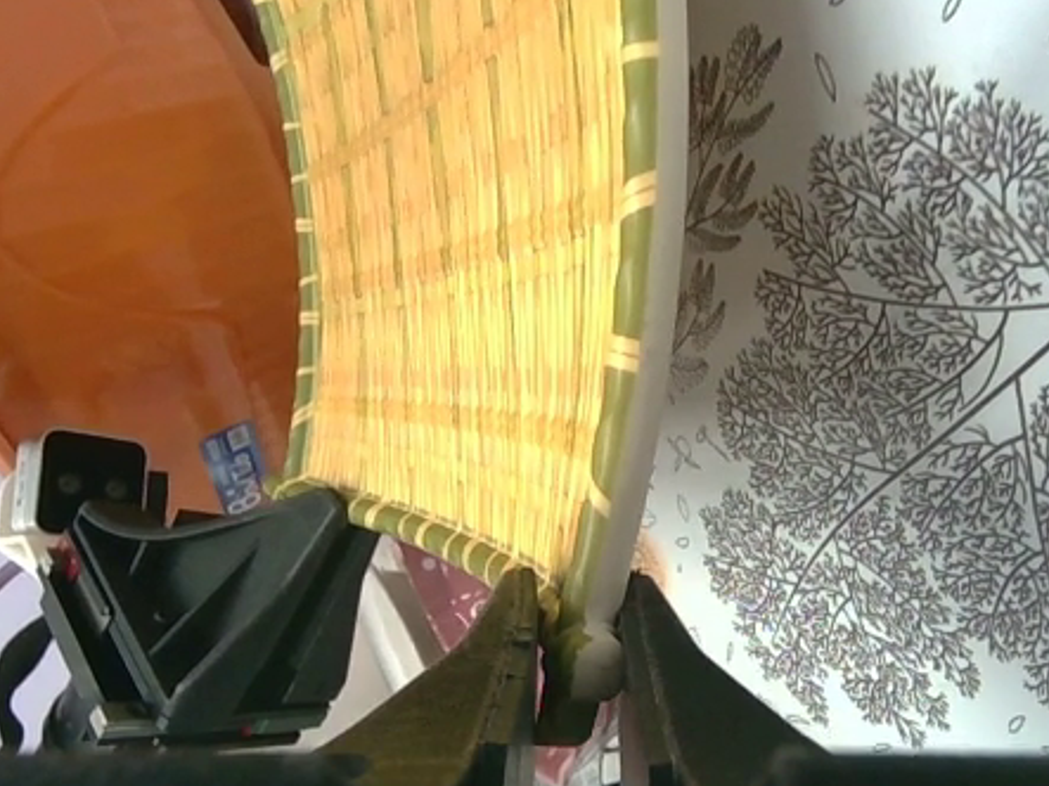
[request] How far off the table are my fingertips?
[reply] ~0.058 m
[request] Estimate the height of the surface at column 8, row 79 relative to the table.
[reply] ~0.103 m
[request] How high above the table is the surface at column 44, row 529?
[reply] ~0.155 m
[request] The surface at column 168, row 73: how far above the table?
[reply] ~0.048 m
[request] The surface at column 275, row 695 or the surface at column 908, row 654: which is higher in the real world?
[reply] the surface at column 275, row 695
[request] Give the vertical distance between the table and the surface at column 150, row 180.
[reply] ~0.071 m
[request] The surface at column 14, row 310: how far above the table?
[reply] ~0.133 m
